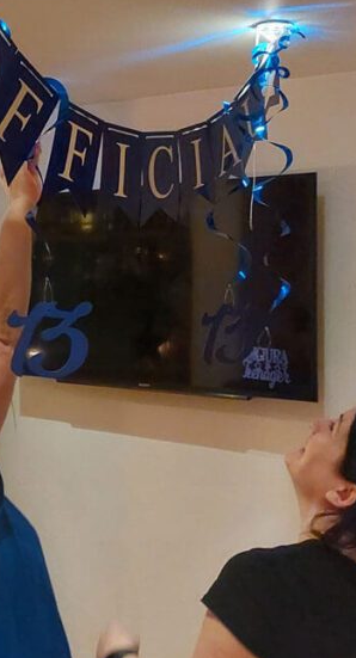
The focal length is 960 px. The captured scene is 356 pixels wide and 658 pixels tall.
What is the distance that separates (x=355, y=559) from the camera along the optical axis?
138 centimetres

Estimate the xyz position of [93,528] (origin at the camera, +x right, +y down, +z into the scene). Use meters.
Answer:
(-0.18, 0.43, 2.02)

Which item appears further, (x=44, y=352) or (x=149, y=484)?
(x=149, y=484)

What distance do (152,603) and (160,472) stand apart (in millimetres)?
299

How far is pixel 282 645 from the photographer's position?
1.32 metres

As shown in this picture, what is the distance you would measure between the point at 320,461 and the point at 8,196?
2.02 ft

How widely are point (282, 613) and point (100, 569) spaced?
0.76m

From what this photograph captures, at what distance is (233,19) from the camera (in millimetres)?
1758

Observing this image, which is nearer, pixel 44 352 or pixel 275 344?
pixel 44 352

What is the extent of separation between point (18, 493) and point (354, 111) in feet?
3.81

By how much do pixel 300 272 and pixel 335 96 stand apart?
435 millimetres

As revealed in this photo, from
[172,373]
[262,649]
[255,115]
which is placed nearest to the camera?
[262,649]

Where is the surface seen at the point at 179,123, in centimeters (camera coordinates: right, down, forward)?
(0, -41, 194)

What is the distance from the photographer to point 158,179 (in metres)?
1.55

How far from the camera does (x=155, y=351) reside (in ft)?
6.34

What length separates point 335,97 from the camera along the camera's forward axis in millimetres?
2185

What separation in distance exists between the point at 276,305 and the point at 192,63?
52 cm

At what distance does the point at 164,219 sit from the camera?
189cm

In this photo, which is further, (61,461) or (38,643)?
(61,461)

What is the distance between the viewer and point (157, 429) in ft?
7.02

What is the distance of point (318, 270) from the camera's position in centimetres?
217

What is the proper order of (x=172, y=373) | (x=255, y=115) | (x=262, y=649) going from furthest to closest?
(x=172, y=373) > (x=255, y=115) > (x=262, y=649)

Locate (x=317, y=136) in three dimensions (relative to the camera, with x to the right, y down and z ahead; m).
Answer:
(0.31, -0.43, 2.18)
